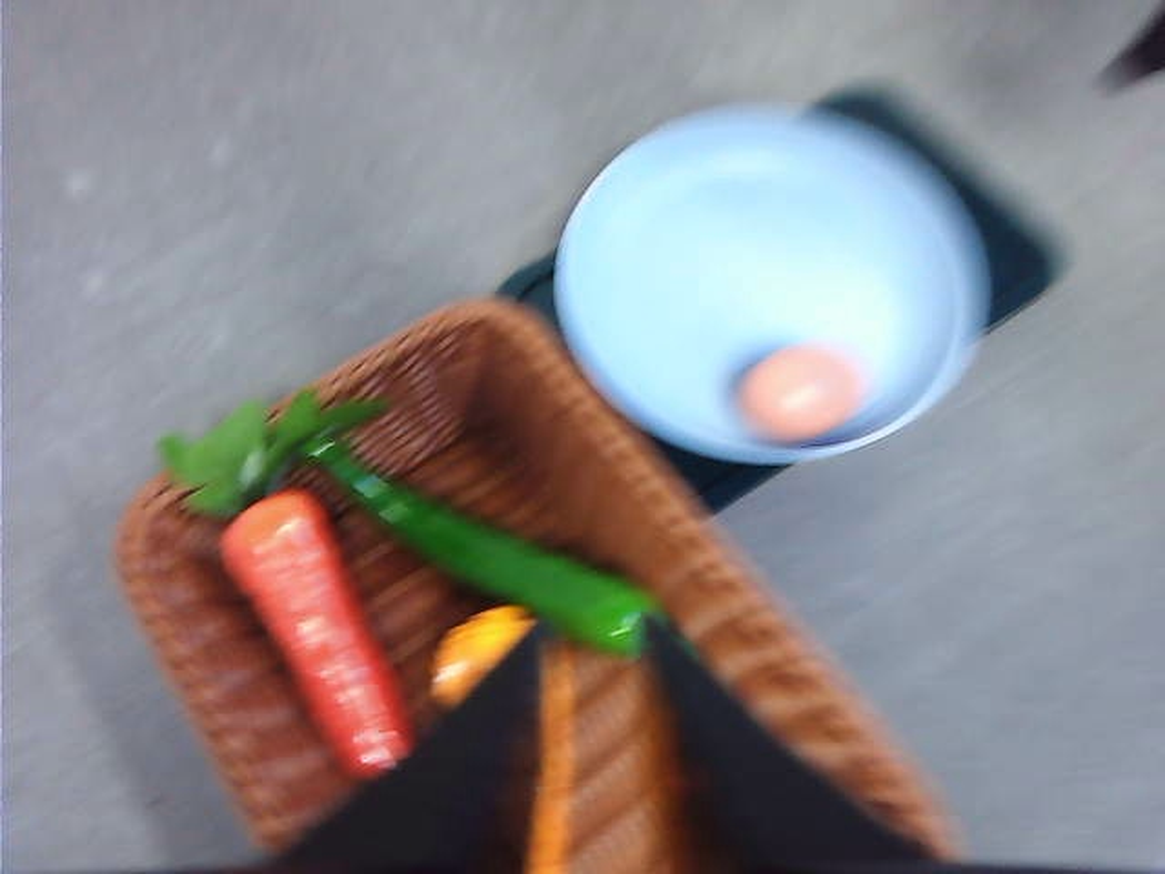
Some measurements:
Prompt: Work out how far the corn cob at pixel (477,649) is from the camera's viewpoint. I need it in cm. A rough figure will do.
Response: about 31 centimeters

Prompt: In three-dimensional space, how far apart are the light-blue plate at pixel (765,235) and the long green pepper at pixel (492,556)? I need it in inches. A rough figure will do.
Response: about 9 inches

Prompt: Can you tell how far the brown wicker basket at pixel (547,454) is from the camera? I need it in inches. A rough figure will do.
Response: about 15 inches

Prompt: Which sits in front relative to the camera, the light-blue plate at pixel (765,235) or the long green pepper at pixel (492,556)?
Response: the long green pepper

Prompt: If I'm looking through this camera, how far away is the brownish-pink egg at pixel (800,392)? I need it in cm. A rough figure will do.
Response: about 38 centimeters

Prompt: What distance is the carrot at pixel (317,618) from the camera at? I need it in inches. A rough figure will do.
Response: about 13 inches

